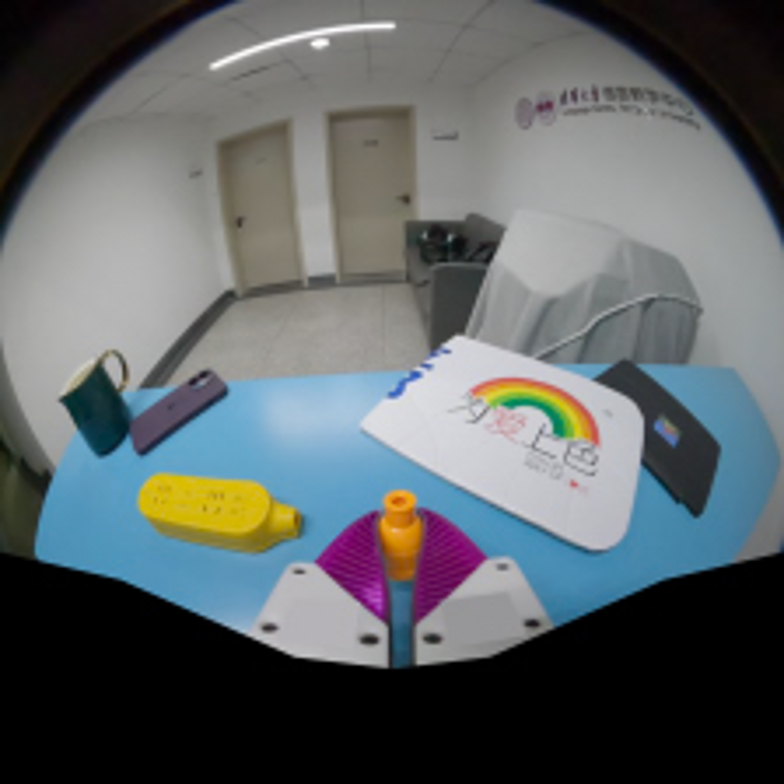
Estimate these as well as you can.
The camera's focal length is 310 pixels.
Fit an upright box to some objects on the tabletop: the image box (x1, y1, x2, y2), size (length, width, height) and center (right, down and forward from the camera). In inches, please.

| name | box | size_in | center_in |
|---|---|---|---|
| yellow bottle | [136, 472, 301, 553] | [6.9, 2.3, 1.3] | [-6.3, 4.3, 8.7] |
| white rainbow drawing board | [360, 336, 644, 550] | [11.6, 8.8, 0.7] | [5.7, 1.2, 12.2] |

